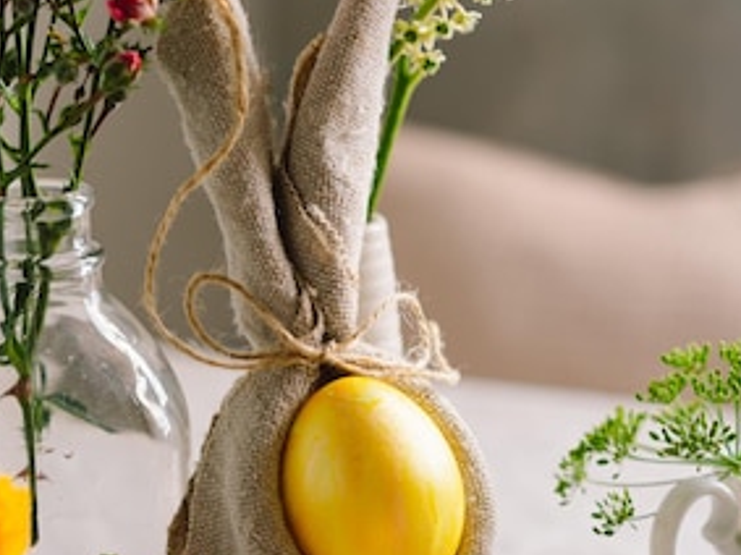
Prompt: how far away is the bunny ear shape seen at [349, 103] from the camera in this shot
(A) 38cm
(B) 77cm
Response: (B) 77cm

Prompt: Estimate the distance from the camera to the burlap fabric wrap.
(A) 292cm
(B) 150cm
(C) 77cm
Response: (C) 77cm

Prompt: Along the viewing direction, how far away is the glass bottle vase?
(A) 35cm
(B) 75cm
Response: (B) 75cm

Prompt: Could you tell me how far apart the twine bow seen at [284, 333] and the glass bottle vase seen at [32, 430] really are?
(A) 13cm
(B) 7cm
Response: (B) 7cm

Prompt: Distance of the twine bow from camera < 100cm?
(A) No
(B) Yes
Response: (B) Yes

